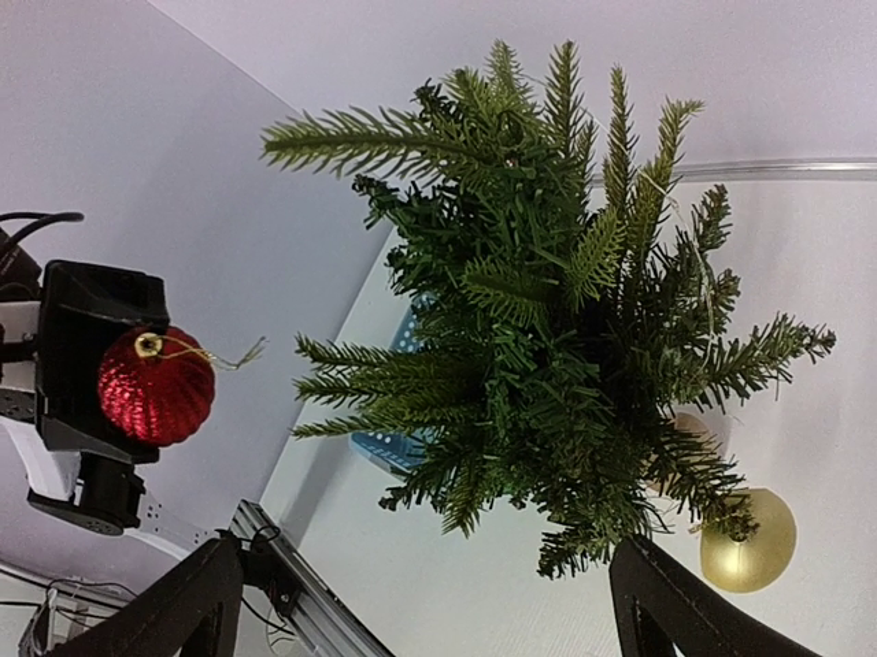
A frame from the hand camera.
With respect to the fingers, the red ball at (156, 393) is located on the left.
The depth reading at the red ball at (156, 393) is 17.2 centimetres.
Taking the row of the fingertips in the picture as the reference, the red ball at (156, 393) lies above it.
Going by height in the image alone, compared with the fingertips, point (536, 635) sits lower.
